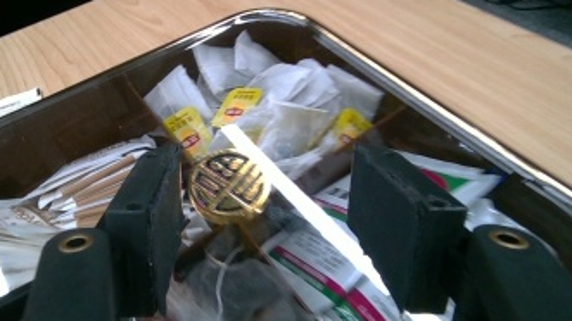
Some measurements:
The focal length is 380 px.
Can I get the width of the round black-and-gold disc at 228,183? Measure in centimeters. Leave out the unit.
3.0
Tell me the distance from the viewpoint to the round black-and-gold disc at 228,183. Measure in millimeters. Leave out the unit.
151
